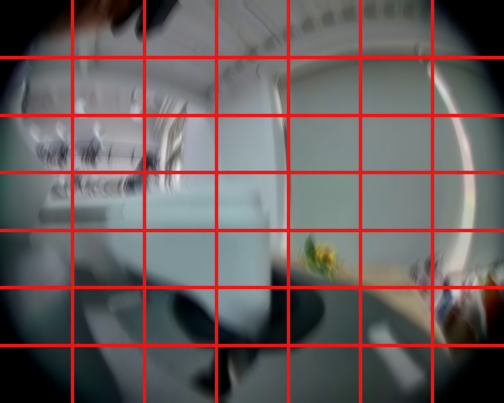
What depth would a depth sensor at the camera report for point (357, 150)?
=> 69.8cm
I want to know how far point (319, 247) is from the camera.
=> 52.0cm
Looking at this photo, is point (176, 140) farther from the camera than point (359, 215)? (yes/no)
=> yes
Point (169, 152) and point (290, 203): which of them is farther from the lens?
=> point (169, 152)
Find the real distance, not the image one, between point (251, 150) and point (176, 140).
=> 465.9cm
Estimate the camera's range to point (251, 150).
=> 114.0cm
